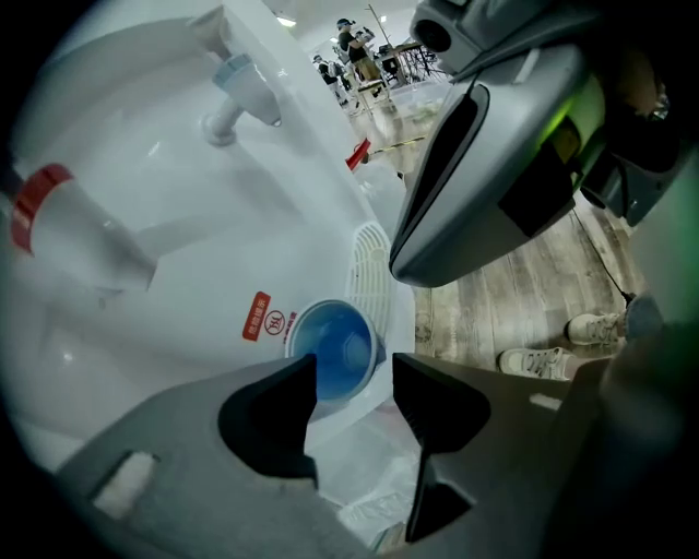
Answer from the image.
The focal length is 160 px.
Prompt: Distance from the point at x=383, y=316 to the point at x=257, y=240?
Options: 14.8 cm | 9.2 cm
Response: 14.8 cm

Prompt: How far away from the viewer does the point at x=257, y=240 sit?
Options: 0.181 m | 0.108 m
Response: 0.108 m

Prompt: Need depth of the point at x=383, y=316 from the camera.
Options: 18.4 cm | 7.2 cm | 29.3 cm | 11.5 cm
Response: 18.4 cm

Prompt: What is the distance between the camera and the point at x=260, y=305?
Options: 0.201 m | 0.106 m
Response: 0.106 m

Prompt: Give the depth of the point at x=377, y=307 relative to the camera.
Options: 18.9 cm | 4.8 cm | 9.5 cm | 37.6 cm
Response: 18.9 cm

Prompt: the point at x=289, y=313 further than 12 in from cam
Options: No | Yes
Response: No

